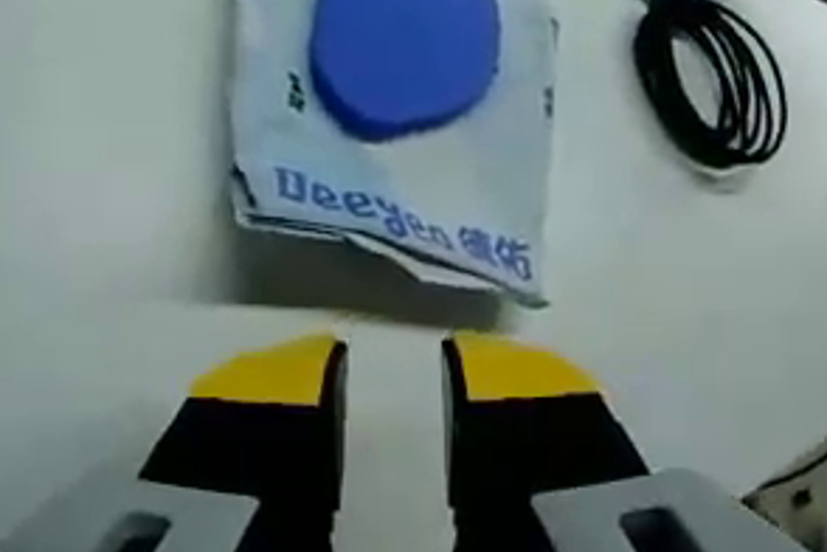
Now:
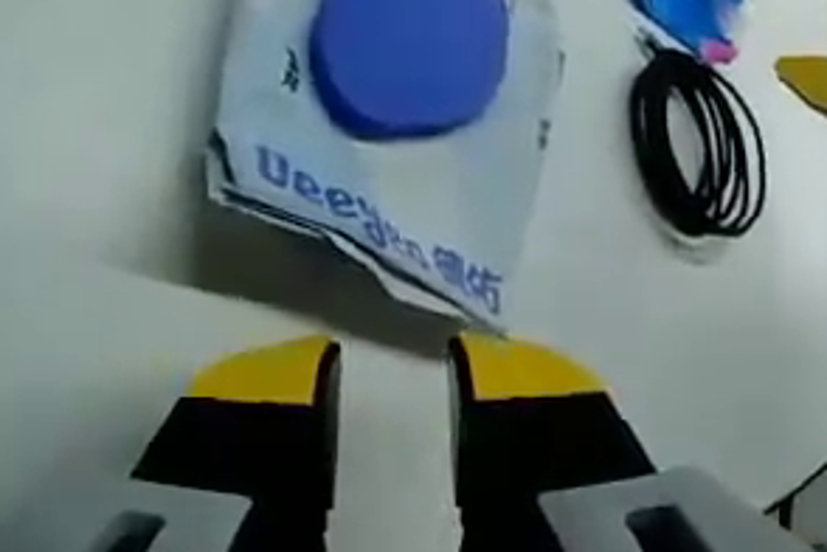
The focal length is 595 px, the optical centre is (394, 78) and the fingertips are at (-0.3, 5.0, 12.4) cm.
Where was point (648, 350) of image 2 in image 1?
[687, 290]
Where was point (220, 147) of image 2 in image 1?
[240, 177]
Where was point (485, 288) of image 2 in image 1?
[514, 258]
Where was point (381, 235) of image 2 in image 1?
[402, 227]
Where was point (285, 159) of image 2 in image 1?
[301, 175]
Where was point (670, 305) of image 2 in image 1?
[705, 241]
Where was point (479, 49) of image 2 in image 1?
[472, 33]
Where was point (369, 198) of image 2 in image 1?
[387, 195]
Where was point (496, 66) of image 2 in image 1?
[491, 46]
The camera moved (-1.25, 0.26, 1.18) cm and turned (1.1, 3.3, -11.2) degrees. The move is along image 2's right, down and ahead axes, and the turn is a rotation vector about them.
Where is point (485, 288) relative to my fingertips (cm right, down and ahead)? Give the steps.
Same point in image 1: (514, 258)
Lens distortion: small
Corrected for the turn = (514, 258) rotated by (-1.1, -3.3, 11.2) degrees = (441, 286)
Disparity in x = 441 − 485 = -44 px
Pixels from centre = 441 − 394 = 47 px
Depth = (focal length × move right − pixels from centre × move ahead) ÷ disparity = (595 × (-1.25) − 47 × 1.18) ÷ (-44) = (-743.75 − 55.46) ÷ (-44) = -799.21 ÷ (-44) = 18.2 cm
Right of the camera ≈ 2.9 cm
Down from the camera ≈ 6.8 cm
Offset = (right, down, depth) − fingertips = (2.9, 6.8, 18.2) − (-0.3, 5.0, 12.4) = (3.2, 1.8, 5.8) cm
Between the fingers? no
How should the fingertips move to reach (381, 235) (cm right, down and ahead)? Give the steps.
Same point in image 1: (402, 227)
Lens distortion: small
Corrected for the turn = (402, 227) rotated by (-1.1, -3.3, 11.2) degrees = (337, 235)
Disparity in x = 337 − 381 = -44 px
Pixels from centre = 337 − 394 = -57 px
Depth = (focal length × move right − pixels from centre × move ahead) ÷ disparity = (595 × (-1.25) − (-57) × 1.18) ÷ (-44) = (-743.75 − (-67.26)) ÷ (-44) = -676.49 ÷ (-44) = 15.4 cm
Right of the camera ≈ -0.4 cm
Down from the camera ≈ 4.2 cm
Offset = (right, down, depth) − fingertips = (-0.4, 4.2, 15.4) − (-0.3, 5.0, 12.4) = (-0.1, -0.8, 3.0) cm
Between the fingers? no
